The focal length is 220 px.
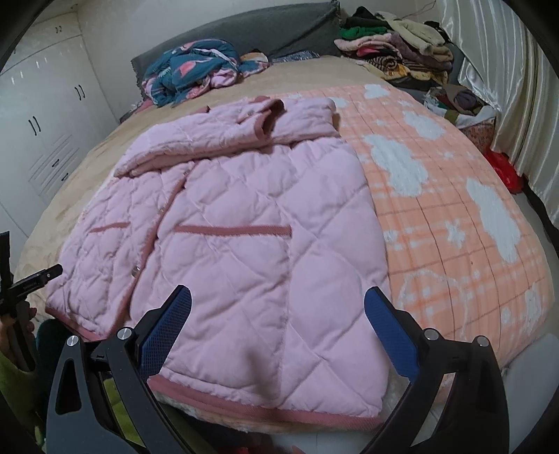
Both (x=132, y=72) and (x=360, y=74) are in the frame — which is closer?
(x=360, y=74)

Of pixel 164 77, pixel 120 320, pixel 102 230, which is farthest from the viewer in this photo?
pixel 164 77

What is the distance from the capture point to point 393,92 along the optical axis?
0.542m

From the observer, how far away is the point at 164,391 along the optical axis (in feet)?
0.486

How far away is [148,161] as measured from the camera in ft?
1.224

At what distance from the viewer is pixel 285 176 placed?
0.879 feet

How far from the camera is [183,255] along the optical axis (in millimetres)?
214

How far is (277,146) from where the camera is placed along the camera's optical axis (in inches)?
13.00

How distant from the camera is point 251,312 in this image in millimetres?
166

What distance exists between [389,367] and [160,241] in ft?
0.905

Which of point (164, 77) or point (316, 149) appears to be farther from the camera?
point (164, 77)

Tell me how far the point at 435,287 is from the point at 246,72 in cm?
146.3

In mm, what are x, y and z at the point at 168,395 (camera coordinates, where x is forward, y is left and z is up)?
(146, 111, -168)

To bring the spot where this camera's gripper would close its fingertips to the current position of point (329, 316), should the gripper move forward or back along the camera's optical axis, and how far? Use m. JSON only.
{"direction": "forward", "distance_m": 0.021}

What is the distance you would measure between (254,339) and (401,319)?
11.5 centimetres

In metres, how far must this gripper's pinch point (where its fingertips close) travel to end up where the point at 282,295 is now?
0.045

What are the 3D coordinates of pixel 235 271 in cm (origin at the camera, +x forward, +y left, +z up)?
(19.2, 4.0, -3.8)

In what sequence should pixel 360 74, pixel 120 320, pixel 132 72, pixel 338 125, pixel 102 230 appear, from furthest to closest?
1. pixel 132 72
2. pixel 360 74
3. pixel 338 125
4. pixel 102 230
5. pixel 120 320

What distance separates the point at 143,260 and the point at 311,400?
23.9 centimetres

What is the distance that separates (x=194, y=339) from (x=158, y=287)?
7.4 cm

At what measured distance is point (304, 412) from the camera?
11.8 centimetres

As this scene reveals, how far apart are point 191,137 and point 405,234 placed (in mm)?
379

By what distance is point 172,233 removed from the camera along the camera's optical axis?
242 mm

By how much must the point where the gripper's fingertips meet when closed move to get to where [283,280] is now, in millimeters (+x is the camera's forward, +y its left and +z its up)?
(50, -3, -7)

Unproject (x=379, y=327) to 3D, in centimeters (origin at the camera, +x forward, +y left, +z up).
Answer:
(8.9, -4.9, -4.8)

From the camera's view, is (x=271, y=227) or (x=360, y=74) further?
(x=360, y=74)

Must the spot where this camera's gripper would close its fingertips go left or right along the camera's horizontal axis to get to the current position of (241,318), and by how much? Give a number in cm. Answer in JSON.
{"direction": "left", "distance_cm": 3.1}
